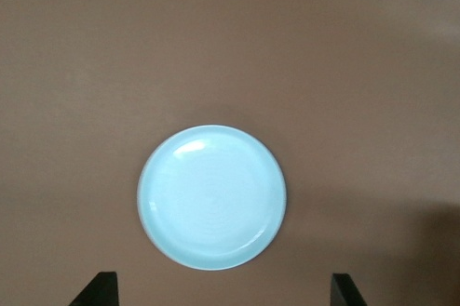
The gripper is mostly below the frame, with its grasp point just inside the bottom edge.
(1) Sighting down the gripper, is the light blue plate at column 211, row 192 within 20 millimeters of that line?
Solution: No
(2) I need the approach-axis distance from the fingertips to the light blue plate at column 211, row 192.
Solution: 308 millimeters
